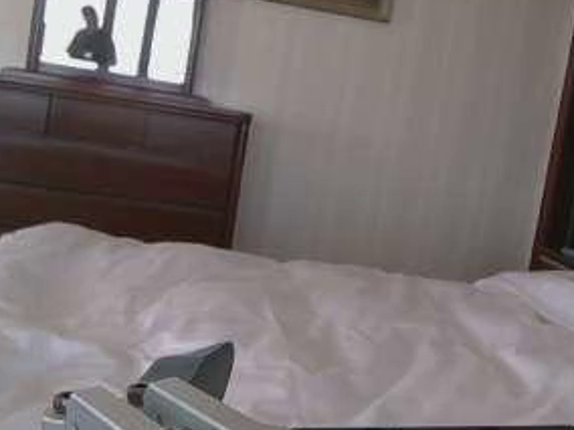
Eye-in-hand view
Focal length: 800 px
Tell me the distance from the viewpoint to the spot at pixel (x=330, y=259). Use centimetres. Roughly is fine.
382 cm
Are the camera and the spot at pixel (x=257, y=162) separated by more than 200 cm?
yes
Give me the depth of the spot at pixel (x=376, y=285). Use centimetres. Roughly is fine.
162 cm
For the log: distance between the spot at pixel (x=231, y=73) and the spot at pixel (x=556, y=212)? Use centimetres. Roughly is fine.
169 cm
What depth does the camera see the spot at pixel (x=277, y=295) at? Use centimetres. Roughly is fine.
141 cm
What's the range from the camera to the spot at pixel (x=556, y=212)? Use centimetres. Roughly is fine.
379 cm
